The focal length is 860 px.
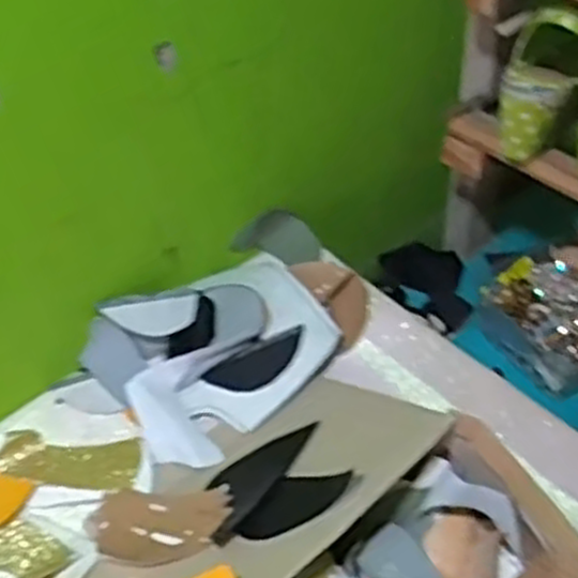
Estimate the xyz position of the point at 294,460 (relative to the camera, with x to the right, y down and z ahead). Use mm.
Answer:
(5, 133, 673)

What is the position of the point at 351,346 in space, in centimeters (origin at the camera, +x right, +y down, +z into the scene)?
(6.0, 5.4, 81.8)

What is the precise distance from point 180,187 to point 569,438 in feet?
1.32

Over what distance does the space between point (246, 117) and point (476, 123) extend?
0.791 ft

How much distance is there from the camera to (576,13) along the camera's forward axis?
0.74m

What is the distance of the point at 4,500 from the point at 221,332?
0.760 feet

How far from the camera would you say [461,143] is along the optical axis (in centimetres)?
88.6

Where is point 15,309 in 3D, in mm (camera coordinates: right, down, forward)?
(-226, 17, 711)

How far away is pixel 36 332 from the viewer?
0.74m

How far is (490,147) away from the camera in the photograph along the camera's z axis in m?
0.87

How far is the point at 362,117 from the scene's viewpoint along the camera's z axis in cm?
101.8

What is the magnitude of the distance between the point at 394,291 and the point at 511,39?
0.28m

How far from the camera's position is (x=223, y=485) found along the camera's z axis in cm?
67.4

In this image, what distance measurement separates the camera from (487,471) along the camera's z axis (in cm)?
62.2

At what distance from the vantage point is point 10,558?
68.1 cm

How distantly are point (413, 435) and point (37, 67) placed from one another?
14.97 inches

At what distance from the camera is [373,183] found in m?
1.08
